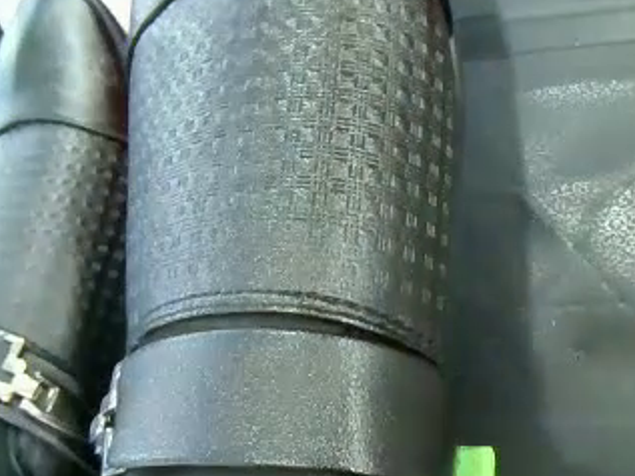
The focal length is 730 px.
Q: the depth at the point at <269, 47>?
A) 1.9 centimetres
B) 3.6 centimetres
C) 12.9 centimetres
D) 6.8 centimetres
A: C)
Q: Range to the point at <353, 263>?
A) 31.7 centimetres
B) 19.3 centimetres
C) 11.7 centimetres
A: C)
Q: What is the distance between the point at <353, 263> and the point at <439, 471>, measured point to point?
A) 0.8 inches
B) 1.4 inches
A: B)
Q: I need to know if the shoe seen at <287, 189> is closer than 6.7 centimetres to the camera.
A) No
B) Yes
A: A)
